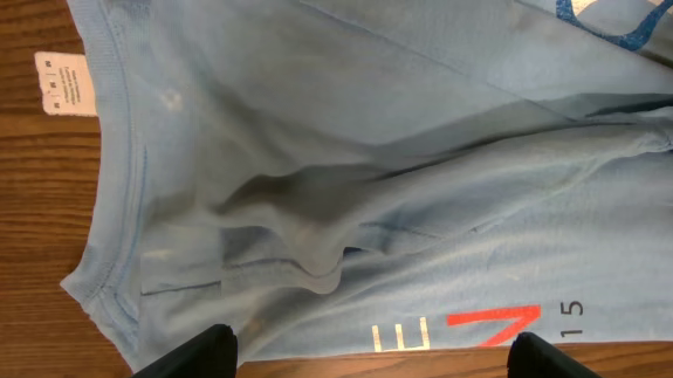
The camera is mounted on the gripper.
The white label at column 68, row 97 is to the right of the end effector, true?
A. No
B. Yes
A. No
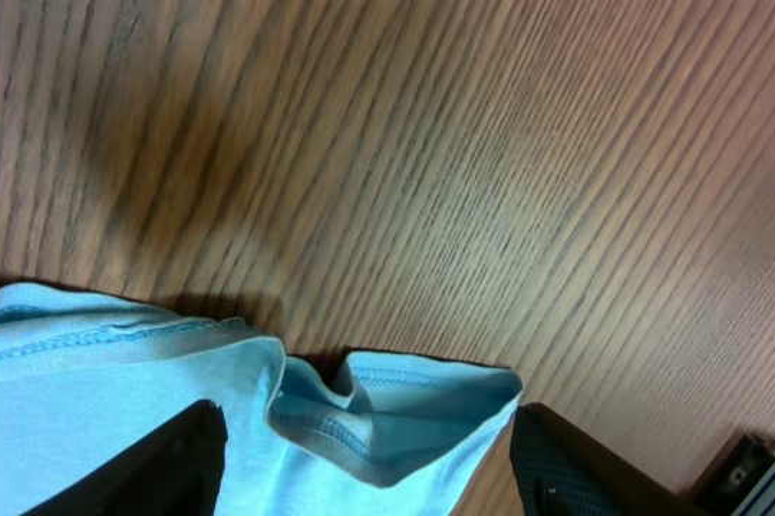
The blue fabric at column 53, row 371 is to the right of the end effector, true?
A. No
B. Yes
A. No
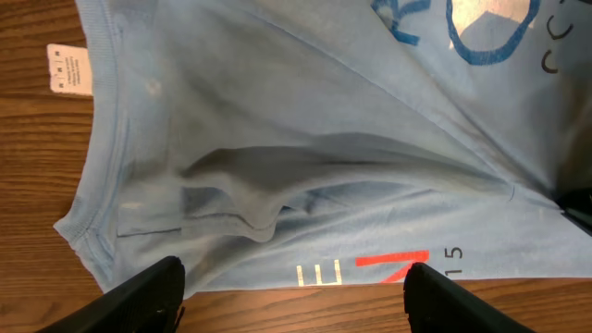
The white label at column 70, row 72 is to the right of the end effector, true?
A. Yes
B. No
B. No
